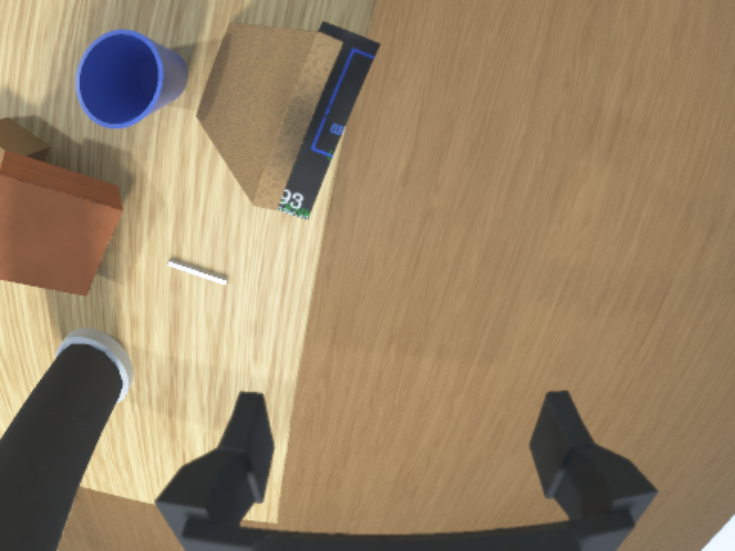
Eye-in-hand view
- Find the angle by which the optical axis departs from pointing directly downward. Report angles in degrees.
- 25°
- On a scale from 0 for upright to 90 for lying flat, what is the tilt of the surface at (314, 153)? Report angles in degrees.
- 90°
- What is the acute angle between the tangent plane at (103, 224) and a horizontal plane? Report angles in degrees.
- 34°
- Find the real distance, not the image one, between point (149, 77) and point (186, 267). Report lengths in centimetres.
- 16.8 cm
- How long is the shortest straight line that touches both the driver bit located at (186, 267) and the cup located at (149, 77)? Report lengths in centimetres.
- 13.4 cm
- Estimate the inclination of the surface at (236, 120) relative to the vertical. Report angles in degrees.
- 25°
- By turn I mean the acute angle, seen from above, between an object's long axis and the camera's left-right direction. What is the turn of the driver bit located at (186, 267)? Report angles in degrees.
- 23°
